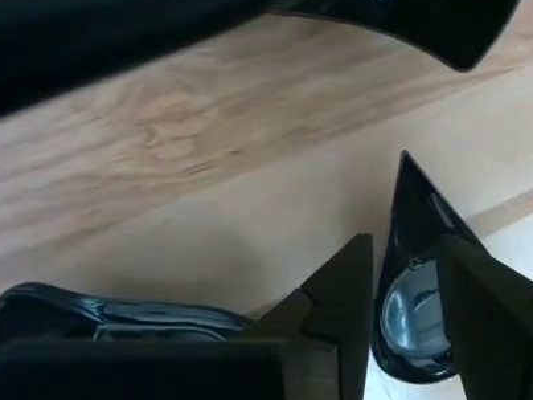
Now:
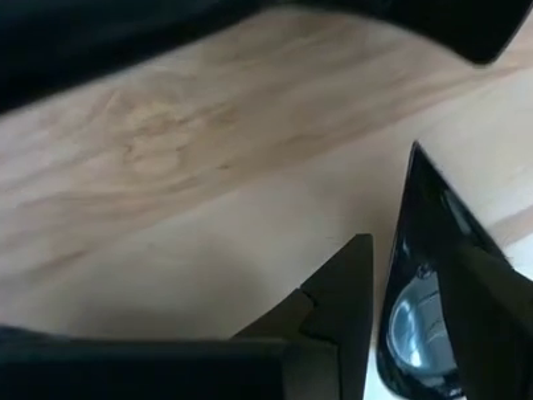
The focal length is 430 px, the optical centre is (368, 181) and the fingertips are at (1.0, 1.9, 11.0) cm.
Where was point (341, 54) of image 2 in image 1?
[342, 55]
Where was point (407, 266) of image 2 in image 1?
[400, 259]
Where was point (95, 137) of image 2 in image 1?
[121, 122]
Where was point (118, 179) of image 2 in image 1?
[139, 161]
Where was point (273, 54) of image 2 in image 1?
[280, 53]
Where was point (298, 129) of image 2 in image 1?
[302, 120]
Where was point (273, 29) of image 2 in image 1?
[278, 31]
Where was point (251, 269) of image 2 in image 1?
[257, 250]
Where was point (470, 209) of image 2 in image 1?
[453, 208]
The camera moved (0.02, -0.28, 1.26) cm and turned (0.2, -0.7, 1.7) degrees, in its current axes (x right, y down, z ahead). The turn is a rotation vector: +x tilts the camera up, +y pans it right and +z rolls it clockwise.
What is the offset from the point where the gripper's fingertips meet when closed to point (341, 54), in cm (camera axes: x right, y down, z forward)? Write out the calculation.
Same point in image 1: (342, 55)
Lens distortion: small
Without the rotation = (342, 55) rotated by (-0.2, 0.7, -1.7) degrees = (344, 57)
Disparity in x = 344 - 341 = 3 px, too small to triangulate
Depth ~ 10.8 cm
Right of the camera = (x - centre x) * depth / focal length = (341 - 368) * 10.8 / 430 = -0.7 cm
Down from the camera = (y - centre y) * depth / focal length = (54 - 181) * 10.8 / 430 = -3.2 cm
Offset = (right, down, depth) - fingertips = (-0.7, -3.2, 10.8) - (1.0, 1.9, 11.0) = (-1.7, -5.1, -0.2) cm
Would the fingertips close on that exact spot? no
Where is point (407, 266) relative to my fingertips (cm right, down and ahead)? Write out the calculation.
Same point in image 1: (400, 259)
Lens distortion: small
Without the rotation = (400, 259) rotated by (-0.2, 0.7, -1.7) degrees = (408, 260)
Disparity in y = 260 - 266 = -6 px, too small to triangulate
Depth ~ 13.4 cm
Right of the camera = (x - centre x) * depth / focal length = (407 - 368) * 13.4 / 430 = 1.2 cm
Down from the camera = (y - centre y) * depth / focal length = (266 - 181) * 13.4 / 430 = 2.6 cm
Offset = (right, down, depth) - fingertips = (1.2, 2.6, 13.4) - (1.0, 1.9, 11.0) = (0.2, 0.7, 2.4) cm
Would the fingertips close on that exact spot? no
